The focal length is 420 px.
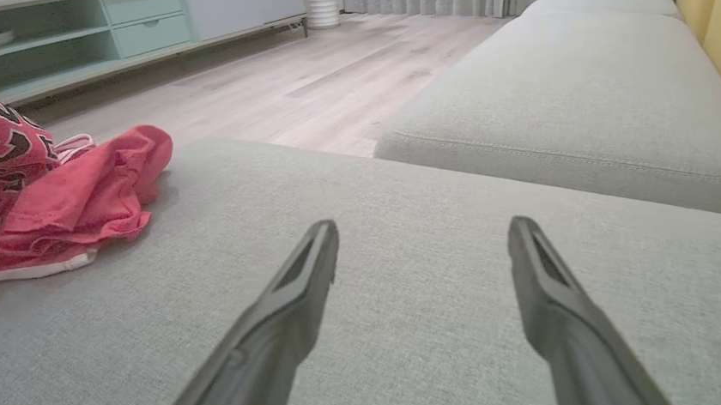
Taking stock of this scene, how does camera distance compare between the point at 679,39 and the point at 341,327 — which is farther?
the point at 679,39

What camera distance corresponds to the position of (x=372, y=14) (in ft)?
13.281

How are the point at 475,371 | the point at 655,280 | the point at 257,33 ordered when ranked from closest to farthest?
the point at 475,371 < the point at 655,280 < the point at 257,33

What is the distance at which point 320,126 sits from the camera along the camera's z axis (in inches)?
64.13

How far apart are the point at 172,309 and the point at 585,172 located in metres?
0.482

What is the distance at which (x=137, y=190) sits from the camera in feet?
1.386

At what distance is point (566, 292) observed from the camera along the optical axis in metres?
0.078

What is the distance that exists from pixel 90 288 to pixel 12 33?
6.655 feet

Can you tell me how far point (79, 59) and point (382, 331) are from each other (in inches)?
95.56

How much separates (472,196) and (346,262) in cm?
14.4

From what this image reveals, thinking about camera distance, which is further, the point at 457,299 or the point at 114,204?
the point at 114,204

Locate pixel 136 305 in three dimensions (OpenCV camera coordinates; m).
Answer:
(-0.156, 0.072, 0.318)

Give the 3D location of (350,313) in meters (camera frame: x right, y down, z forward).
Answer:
(-0.006, 0.071, 0.276)

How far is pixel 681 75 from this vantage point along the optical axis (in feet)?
2.239

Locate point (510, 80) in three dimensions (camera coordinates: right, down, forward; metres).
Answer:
(0.258, -0.212, 0.702)

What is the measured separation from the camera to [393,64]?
2338 mm

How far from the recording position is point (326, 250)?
0.099 m

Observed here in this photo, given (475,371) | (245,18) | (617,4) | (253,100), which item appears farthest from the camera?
(245,18)

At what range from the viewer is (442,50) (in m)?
2.545

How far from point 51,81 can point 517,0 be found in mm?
3173

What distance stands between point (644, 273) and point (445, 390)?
6.43 inches

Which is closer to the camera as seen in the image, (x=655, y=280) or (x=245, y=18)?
(x=655, y=280)

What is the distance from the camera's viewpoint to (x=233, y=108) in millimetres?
1933
